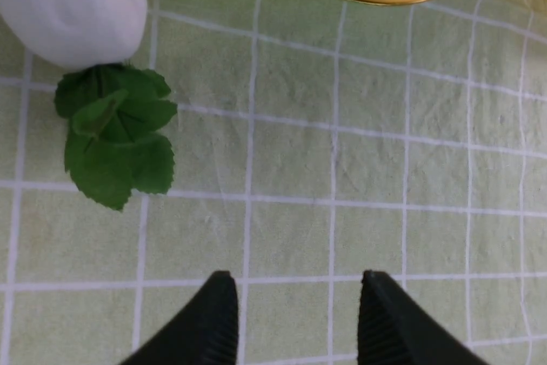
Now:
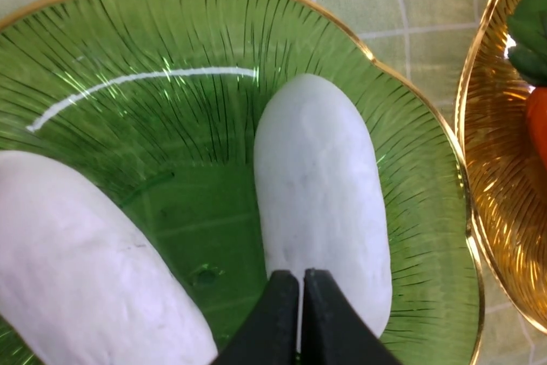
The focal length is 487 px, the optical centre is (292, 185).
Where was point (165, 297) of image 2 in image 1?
out of view
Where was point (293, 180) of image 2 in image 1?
out of view
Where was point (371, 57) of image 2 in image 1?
out of view
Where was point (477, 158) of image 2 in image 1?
out of view
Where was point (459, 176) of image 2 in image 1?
out of view
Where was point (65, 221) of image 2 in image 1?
out of view
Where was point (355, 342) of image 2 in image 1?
on the gripper
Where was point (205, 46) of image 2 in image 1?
out of view
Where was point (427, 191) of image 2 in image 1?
out of view
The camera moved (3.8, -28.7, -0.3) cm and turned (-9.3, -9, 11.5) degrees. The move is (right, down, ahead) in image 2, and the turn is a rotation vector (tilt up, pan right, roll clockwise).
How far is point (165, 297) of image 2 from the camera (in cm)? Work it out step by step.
In image 1: out of view, so can't triangulate
Depth by eye: about 18.0 cm
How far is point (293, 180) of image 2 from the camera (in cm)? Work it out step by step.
In image 1: out of view, so can't triangulate
Depth by eye: about 19.5 cm
